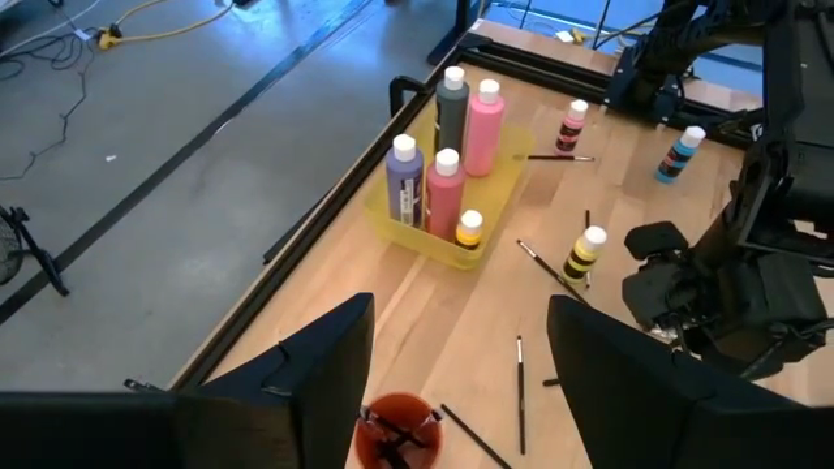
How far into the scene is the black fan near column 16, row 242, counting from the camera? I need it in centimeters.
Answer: 140.4
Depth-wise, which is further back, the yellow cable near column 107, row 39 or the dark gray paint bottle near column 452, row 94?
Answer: yellow cable
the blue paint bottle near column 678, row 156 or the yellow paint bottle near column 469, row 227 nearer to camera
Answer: yellow paint bottle
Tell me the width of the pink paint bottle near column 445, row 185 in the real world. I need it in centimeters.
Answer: 4.5
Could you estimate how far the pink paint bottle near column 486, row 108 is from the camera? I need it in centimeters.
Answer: 59.6
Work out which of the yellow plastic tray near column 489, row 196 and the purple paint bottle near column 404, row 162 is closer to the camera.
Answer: purple paint bottle
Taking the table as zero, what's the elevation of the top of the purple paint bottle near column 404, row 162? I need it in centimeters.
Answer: 16.0
